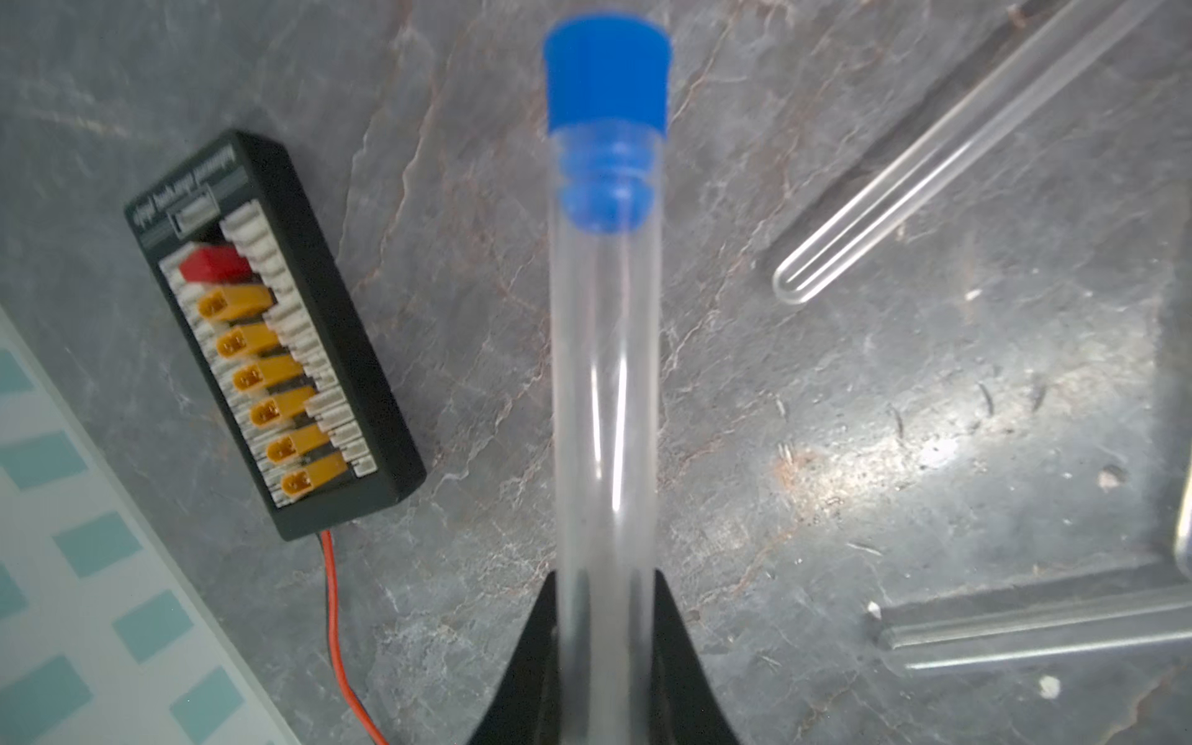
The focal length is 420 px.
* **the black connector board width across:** 7 cm.
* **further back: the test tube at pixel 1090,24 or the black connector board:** The black connector board.
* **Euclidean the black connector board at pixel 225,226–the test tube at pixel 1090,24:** 28 cm.
